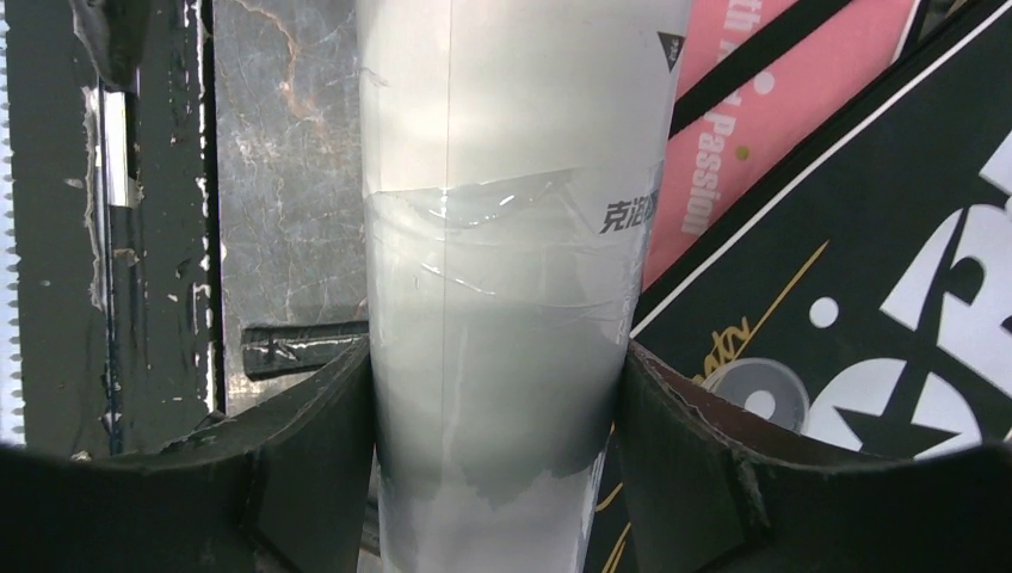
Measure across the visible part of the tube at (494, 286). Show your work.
True size ≈ 5.6 cm
Opposite edges: (369, 286), (639, 286)
Size in pixels = 639 − 369 = 270 px
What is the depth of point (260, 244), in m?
0.318
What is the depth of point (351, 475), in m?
0.110
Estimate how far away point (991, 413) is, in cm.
28.9
